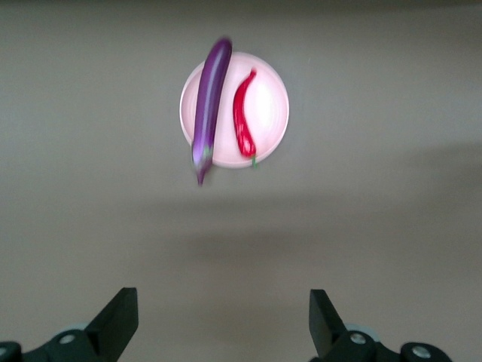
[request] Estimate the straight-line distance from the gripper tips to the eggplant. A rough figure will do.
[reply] 39 centimetres
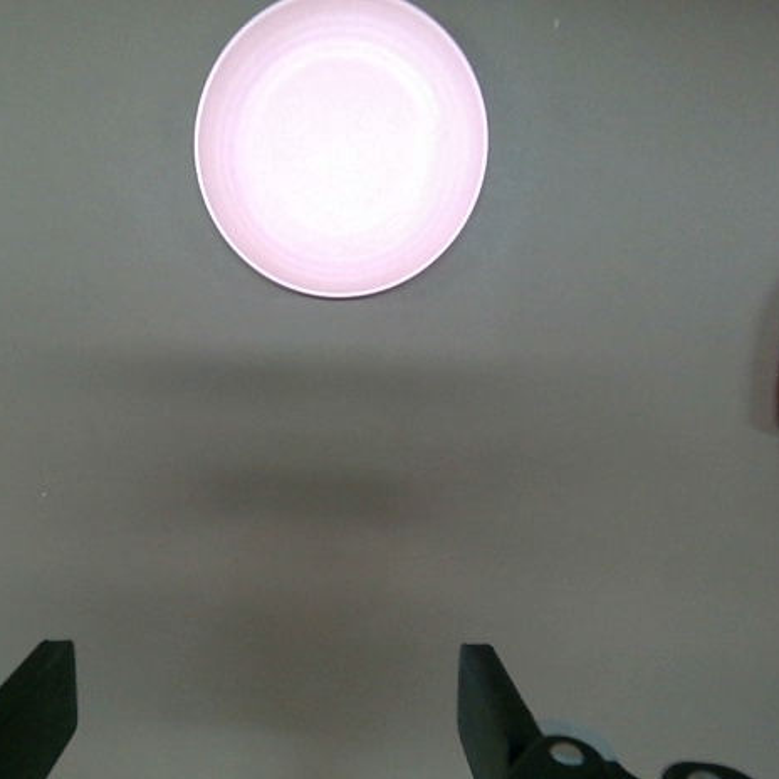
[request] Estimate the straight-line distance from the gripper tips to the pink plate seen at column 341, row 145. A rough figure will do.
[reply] 38 centimetres
